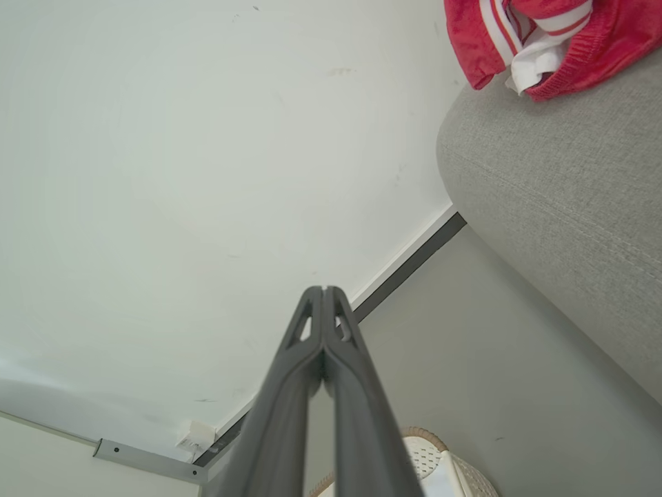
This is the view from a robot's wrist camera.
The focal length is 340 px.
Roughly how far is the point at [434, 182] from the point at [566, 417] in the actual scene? approximately 19.3 inches
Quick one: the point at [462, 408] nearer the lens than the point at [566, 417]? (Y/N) N
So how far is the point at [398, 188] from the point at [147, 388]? approximately 34.5 inches
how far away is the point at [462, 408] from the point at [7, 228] approximately 37.3 inches
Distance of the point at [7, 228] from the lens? approximately 26.3 inches
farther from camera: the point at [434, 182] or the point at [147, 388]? the point at [147, 388]
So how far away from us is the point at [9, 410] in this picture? approximately 35.2 inches
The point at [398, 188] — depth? approximately 29.0 inches
